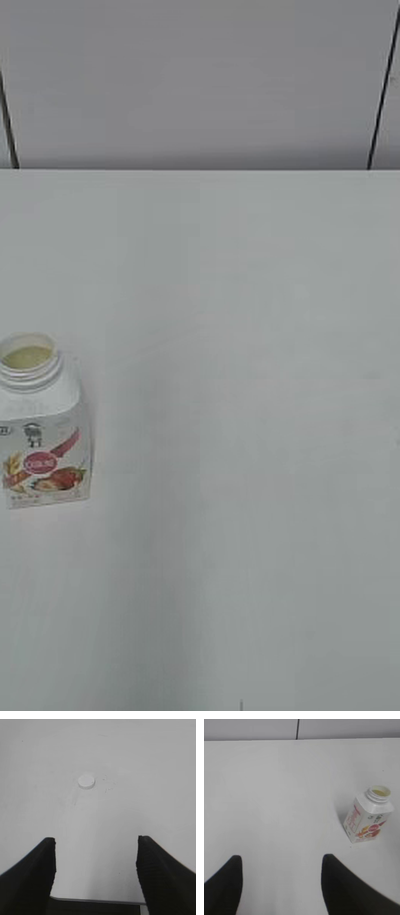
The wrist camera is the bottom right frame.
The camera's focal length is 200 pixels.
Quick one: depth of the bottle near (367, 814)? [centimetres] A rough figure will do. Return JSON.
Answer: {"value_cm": 35}
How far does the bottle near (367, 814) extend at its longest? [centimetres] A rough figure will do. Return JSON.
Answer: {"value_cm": 12}
